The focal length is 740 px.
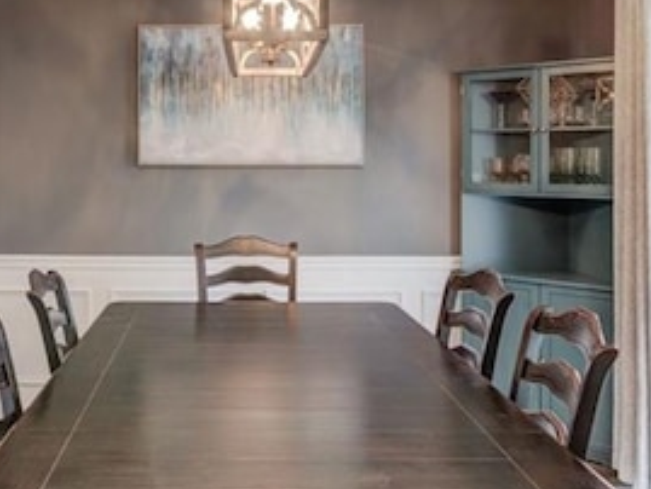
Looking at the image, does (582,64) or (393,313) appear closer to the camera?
(393,313)

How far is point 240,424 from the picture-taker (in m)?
1.76

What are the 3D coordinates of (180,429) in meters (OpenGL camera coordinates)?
(-0.34, -0.42, -1.71)

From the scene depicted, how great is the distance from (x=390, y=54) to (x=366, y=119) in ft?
1.25

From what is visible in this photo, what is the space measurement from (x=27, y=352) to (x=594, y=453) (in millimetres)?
2886

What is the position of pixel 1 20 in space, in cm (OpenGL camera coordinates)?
(-179, 123, -373)

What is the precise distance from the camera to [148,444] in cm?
162

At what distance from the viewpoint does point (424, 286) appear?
419 cm

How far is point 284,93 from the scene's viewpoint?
395 centimetres

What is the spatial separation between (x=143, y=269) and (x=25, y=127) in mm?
1028

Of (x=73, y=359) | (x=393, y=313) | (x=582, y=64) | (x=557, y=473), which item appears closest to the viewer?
(x=557, y=473)

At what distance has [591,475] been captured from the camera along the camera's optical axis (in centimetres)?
162

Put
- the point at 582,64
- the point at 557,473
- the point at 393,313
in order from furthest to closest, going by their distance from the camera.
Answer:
the point at 582,64
the point at 393,313
the point at 557,473

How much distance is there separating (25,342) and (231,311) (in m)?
1.66

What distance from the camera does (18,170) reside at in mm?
3836

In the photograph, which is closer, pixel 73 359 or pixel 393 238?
pixel 73 359

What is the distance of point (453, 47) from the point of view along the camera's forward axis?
4.11m

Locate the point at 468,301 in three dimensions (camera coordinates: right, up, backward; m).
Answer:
(0.72, -0.28, -4.08)

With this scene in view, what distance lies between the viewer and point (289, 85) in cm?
394

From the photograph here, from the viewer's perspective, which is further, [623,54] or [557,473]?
[623,54]

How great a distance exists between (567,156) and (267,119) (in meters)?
1.54

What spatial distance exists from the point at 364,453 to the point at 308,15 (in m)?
1.12

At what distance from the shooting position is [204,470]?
1.51 metres
